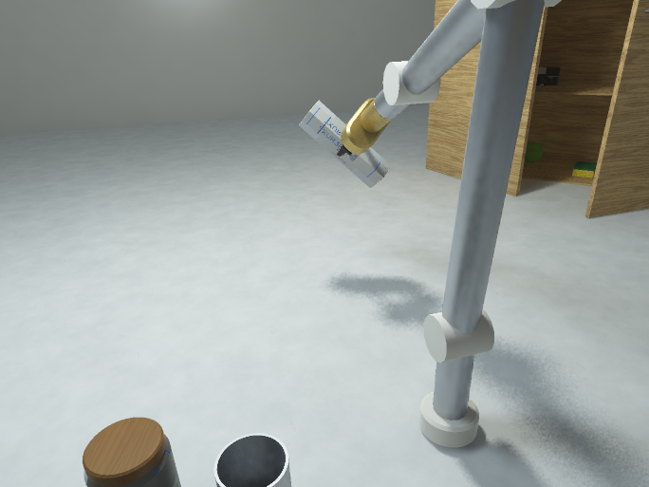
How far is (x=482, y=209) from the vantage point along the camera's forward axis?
0.441m

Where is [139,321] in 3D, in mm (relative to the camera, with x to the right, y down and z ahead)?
(-357, 150, 878)

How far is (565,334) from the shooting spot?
2.569 ft

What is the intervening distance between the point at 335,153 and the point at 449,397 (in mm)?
492

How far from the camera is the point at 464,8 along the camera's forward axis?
1.382 ft

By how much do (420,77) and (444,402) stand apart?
40.9cm

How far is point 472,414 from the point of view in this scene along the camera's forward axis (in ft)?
1.901

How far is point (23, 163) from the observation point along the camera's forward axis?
2.137 meters

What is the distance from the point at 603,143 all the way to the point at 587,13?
0.714 metres

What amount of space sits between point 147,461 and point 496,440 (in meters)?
0.426

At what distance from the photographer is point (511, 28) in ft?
1.202

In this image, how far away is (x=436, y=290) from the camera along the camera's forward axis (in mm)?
940

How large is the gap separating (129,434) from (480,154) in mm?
430

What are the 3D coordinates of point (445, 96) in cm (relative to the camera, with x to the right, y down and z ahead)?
(42.9, -51.9, 162.3)

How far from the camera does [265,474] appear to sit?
1.713 ft

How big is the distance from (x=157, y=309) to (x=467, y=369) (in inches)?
24.77

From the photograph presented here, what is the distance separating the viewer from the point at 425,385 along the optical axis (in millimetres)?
681

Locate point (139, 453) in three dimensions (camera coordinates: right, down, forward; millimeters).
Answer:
(-173, 196, 422)
